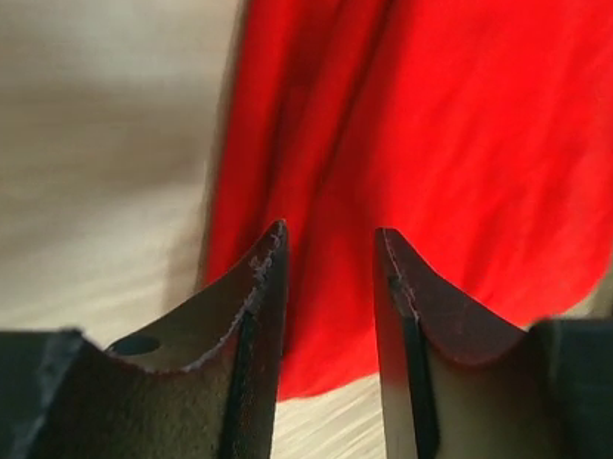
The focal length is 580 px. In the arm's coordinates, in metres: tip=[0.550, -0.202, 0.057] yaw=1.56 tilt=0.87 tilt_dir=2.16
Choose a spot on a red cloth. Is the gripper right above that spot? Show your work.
Red cloth: at (471, 21)
Where the gripper would land: (263, 196)
Offset right in the picture ≈ 0.084 m
Offset up in the picture ≈ 0.041 m
Picture right, in the arm's axes = (cos(yaw), sin(yaw)) = (cos(1.56), sin(1.56)) = (0.011, 1.000)
Picture up, in the arm's axes = (-sin(yaw), cos(yaw)) = (-1.000, 0.011)
Move = offset right × picture right + offset up × picture up = 0.084 × (0.011, 1.000) + 0.041 × (-1.000, 0.011) = (-0.040, 0.084) m
New position = tip + move = (0.550, -0.202) + (-0.040, 0.084) = (0.510, -0.118) m
Length of the move = √((-0.040)² + 0.084²) = 0.093 m
Lined up (within 0.02 m)? 0.093 ≥ 0.02, so no
